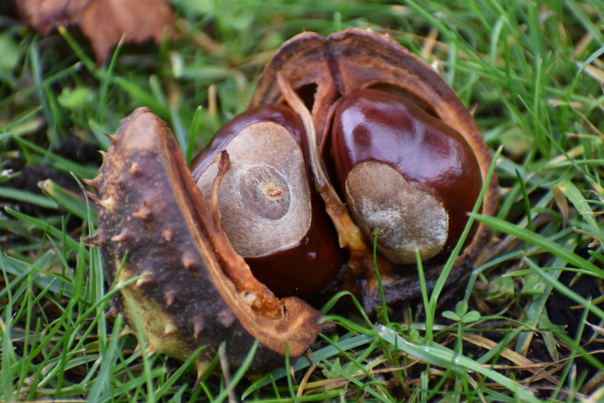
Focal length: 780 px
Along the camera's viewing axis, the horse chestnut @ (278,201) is 4.9 inches out.
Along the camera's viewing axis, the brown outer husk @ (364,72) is 5.5 inches out.
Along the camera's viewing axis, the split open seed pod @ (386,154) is 4.8 inches out.
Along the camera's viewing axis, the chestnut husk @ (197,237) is 4.4 inches out.
